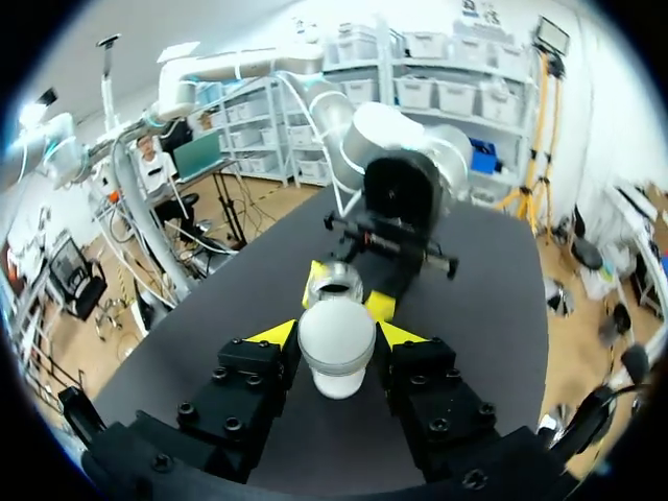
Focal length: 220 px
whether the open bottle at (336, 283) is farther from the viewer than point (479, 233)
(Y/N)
N
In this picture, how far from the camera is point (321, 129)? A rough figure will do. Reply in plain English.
Approximately 41cm.
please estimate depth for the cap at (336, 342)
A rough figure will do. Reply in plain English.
Approximately 9cm.
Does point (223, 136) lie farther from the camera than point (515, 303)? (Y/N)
Y
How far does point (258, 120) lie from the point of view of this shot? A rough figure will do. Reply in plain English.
Looks like 248cm.
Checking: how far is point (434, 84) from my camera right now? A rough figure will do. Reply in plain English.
About 114cm from the camera.
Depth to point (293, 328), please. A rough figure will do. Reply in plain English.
Point (293, 328) sits about 11cm away.
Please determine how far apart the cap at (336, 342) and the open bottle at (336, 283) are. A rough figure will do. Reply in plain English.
Around 6cm, point to point.
